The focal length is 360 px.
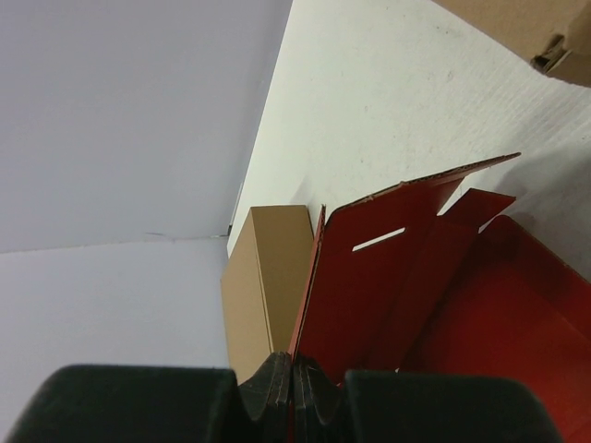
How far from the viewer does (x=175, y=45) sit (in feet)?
1.42

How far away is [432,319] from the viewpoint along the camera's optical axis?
0.21 meters

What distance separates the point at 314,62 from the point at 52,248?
66.6 cm

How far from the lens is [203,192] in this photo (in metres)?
0.70

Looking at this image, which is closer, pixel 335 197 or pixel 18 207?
pixel 335 197

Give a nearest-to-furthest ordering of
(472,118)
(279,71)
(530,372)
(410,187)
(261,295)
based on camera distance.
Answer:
(410,187)
(530,372)
(472,118)
(261,295)
(279,71)

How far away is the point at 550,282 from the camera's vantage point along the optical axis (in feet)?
0.50

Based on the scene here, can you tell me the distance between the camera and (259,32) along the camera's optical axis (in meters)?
0.44

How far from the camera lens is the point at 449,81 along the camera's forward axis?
0.20 metres

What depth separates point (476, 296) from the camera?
18.5 cm

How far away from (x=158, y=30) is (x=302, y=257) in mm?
307

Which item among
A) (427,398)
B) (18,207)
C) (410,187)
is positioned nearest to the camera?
(427,398)

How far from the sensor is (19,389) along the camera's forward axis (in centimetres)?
65.8

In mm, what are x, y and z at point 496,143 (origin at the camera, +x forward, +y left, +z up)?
(173, -97, 37)

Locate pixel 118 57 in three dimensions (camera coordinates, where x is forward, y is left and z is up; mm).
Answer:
(428, 208, 194)

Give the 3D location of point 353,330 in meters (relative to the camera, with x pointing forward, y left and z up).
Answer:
(0.170, -0.028, -0.052)

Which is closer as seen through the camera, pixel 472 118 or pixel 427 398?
pixel 427 398

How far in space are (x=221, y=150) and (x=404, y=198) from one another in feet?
1.69

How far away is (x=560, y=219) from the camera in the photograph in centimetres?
14.5

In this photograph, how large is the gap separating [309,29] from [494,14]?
330 mm

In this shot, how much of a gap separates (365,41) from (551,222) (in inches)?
7.97

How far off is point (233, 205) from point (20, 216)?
0.38 metres
